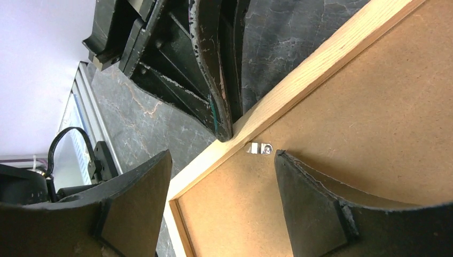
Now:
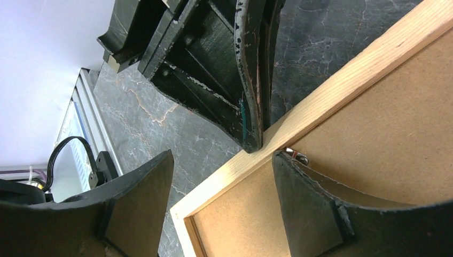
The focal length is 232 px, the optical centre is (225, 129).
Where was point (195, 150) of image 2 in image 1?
[181, 139]
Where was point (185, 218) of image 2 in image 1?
[170, 201]
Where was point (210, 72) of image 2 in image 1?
[182, 70]
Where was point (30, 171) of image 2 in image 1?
[33, 160]
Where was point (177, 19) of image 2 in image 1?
[144, 27]
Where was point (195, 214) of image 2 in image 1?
[180, 197]
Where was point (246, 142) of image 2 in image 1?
[218, 132]
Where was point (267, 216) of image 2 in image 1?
[239, 197]
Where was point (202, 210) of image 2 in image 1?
[186, 193]
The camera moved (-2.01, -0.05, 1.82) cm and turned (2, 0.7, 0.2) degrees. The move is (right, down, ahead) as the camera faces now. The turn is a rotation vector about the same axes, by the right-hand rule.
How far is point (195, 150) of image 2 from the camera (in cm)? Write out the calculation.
Match in image 1: (181, 139)
Lens distortion: small
With the camera's turn undone = (181, 139) rotated by (-2, -0.7, -0.2) degrees = (178, 147)
Disparity in x = 178 - 195 = -17 px
Pixels from centre = 178 - 225 = -47 px
Depth = (focal length * move right - pixels from centre * move ahead) / disparity = (232 * (-2.01) - (-47) * 1.82) / (-17) = (-466.32 - (-85.54)) / (-17) = -380.78 / (-17) = 22.4 cm
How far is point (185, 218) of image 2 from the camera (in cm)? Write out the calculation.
Match in image 1: (170, 201)
Lens distortion: small
With the camera's turn undone = (170, 201) rotated by (-2, -0.7, -0.2) degrees = (167, 210)
Disparity in x = 167 - 185 = -18 px
Pixels from centre = 167 - 225 = -58 px
Depth = (focal length * move right - pixels from centre * move ahead) / disparity = (232 * (-2.01) - (-58) * 1.82) / (-18) = (-466.32 - (-105.56)) / (-18) = -360.76 / (-18) = 20.0 cm
